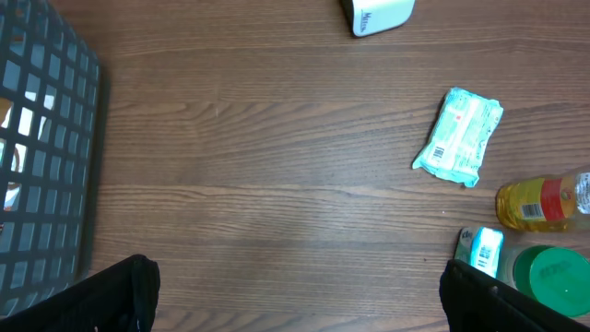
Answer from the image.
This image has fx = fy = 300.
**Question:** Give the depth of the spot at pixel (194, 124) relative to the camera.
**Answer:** about 43.2cm

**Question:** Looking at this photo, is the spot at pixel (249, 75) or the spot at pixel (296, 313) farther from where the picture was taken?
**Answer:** the spot at pixel (249, 75)

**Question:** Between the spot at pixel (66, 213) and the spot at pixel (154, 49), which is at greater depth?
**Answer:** the spot at pixel (154, 49)

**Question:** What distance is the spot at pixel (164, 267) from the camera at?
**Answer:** about 39.1cm

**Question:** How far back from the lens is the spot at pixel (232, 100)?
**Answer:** about 43.7cm

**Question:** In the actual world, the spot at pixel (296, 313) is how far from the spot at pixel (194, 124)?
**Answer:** about 29.2cm

